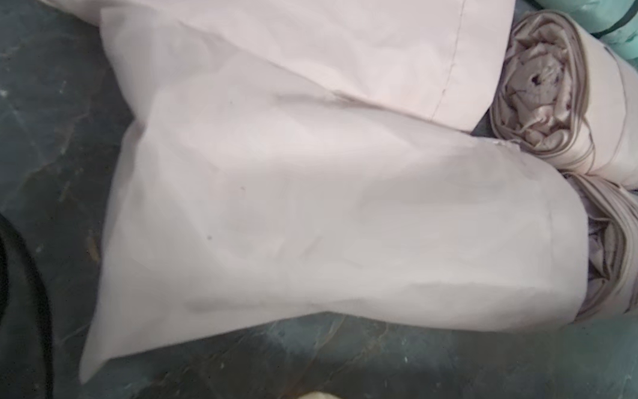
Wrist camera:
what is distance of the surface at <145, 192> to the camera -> Roughly 7.5 centimetres.
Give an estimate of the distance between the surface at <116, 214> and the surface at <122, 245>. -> Roughly 0.6 centimetres.
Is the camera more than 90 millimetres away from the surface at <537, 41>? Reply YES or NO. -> YES.
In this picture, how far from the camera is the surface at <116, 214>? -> Roughly 7.5 centimetres.
